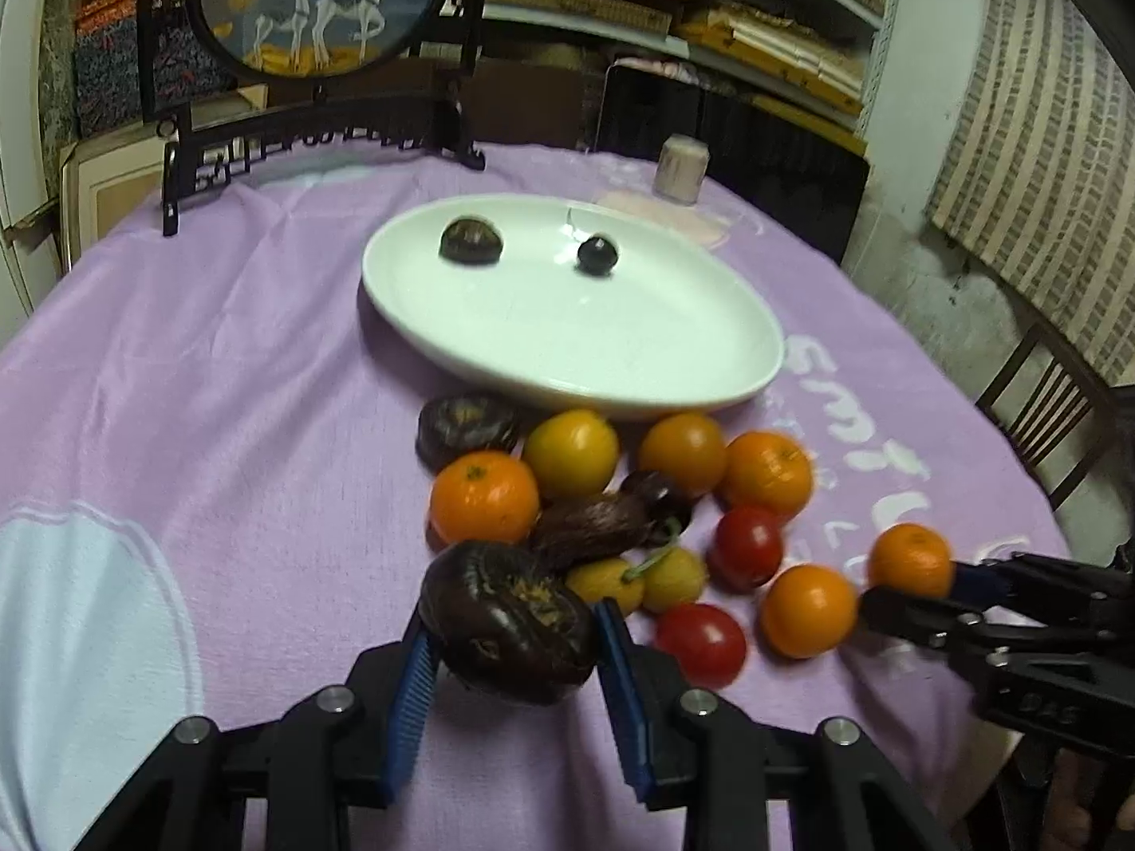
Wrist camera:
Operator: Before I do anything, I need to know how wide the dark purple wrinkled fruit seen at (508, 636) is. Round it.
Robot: About 4 centimetres.
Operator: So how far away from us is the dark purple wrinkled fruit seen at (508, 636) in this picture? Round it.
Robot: About 10 centimetres.
